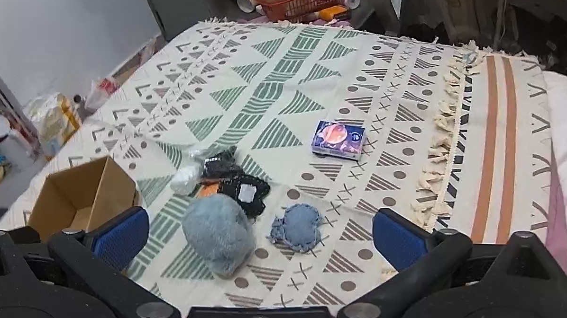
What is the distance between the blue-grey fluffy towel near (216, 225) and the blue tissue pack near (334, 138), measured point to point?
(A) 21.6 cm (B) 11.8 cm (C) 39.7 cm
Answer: A
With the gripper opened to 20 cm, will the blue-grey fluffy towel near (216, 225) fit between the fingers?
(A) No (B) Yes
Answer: B
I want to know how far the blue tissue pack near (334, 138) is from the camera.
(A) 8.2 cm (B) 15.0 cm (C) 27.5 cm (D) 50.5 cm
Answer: D
